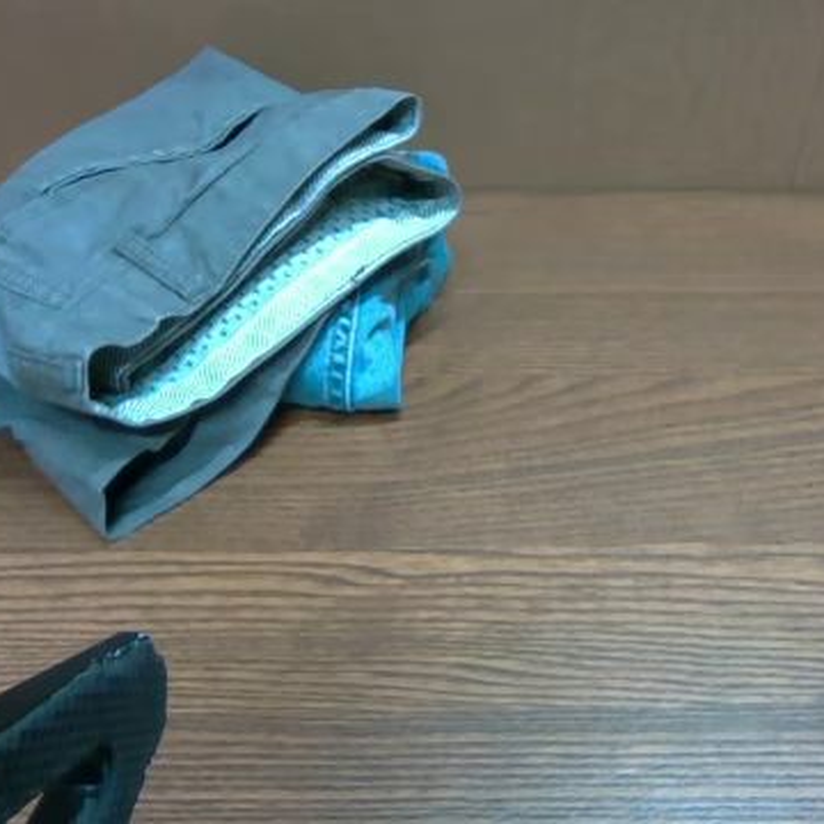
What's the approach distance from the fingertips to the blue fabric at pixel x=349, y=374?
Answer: Roughly 10.4 inches.
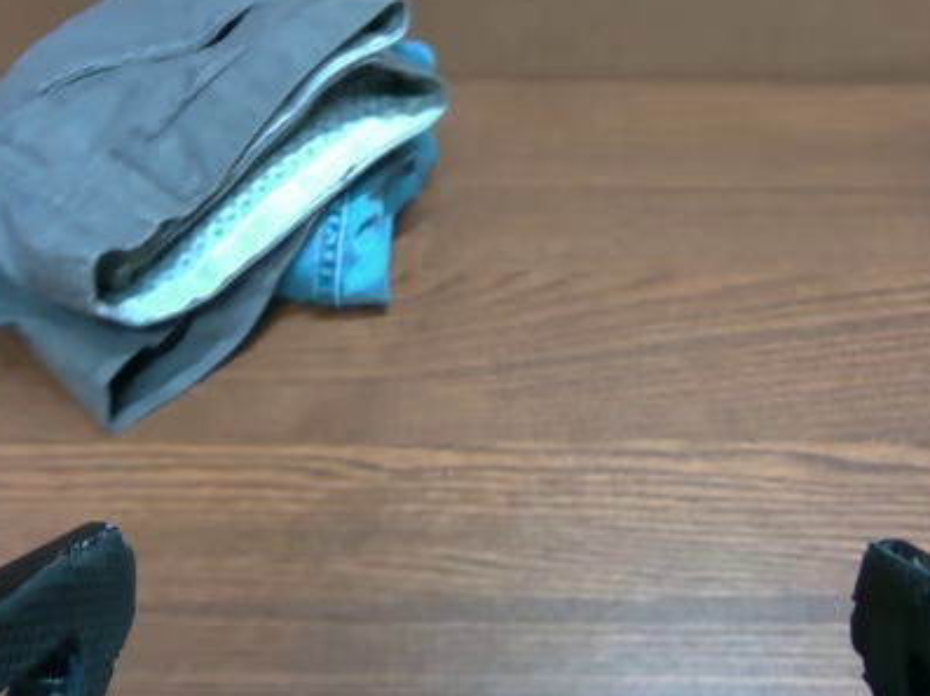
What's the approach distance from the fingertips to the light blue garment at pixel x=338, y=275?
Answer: Roughly 10.9 inches.
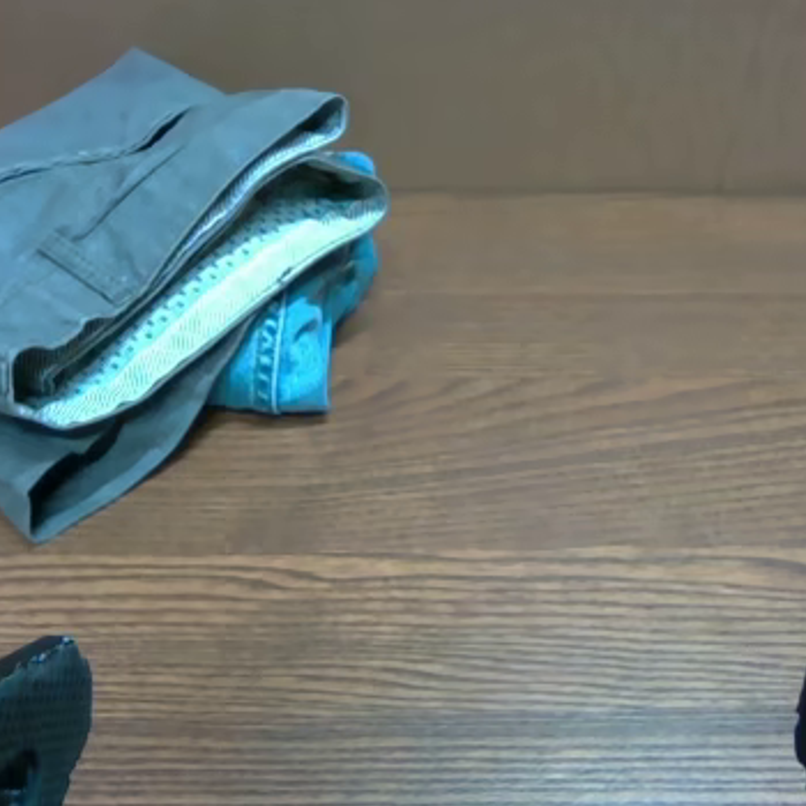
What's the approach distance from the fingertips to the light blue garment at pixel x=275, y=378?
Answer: Roughly 10.4 inches.
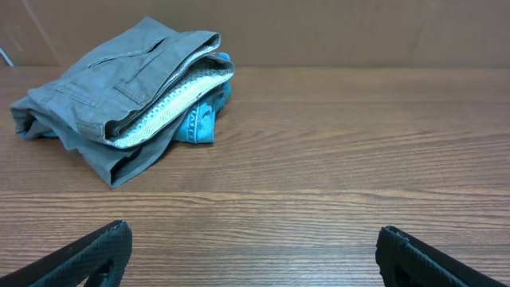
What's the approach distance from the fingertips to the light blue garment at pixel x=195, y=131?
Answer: Roughly 10.3 inches.
